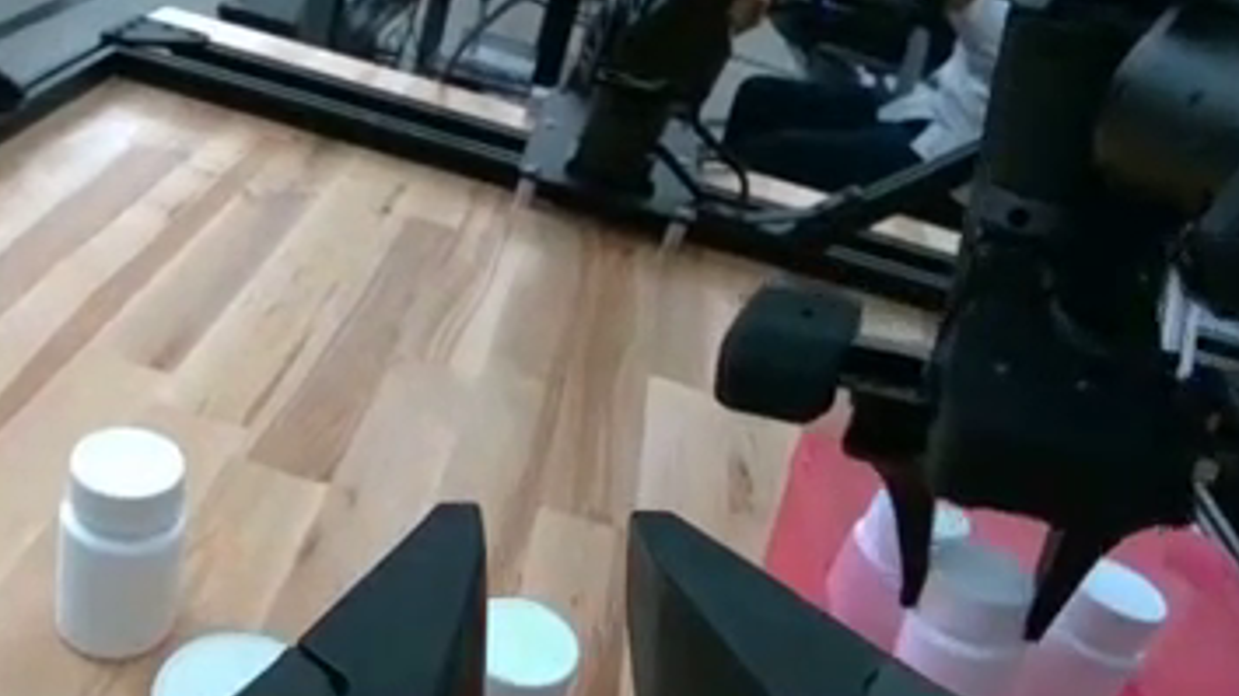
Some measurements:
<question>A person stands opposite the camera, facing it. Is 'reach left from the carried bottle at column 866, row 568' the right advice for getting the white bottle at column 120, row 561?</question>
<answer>no</answer>
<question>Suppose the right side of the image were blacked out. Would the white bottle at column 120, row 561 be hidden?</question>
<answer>no</answer>
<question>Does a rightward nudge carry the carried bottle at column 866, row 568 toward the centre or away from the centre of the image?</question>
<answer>away from the centre</answer>
